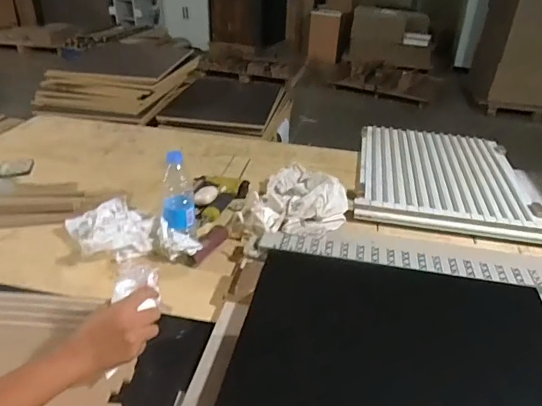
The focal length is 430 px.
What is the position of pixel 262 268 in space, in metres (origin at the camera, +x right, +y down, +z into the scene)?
(-0.015, 0.122, 0.798)

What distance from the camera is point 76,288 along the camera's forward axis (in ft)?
2.766

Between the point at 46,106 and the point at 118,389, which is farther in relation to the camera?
the point at 46,106

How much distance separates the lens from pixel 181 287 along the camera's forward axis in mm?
851

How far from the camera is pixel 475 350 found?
62.5 cm

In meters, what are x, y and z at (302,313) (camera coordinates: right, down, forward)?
(0.059, 0.203, 0.792)

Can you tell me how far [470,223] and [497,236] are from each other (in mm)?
69

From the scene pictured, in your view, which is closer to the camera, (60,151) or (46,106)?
(60,151)

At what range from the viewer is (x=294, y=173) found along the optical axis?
1.180 meters

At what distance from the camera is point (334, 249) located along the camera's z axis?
86.5 centimetres

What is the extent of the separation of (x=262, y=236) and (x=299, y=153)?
19.45 inches

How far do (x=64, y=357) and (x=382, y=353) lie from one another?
47.3 cm

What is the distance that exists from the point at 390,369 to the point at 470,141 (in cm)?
99.4

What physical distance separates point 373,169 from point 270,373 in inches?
27.21

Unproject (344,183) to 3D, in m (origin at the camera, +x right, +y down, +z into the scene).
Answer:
(0.208, -0.054, 1.197)

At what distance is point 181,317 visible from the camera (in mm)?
784

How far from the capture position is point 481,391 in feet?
1.961

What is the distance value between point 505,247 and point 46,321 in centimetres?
96.0

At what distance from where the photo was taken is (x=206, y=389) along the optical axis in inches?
24.55

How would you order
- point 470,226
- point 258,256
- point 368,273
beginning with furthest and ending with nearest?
point 470,226, point 258,256, point 368,273

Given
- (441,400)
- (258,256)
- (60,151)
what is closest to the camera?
(441,400)

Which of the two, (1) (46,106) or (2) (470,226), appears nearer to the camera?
(2) (470,226)

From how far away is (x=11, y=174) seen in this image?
3.578ft
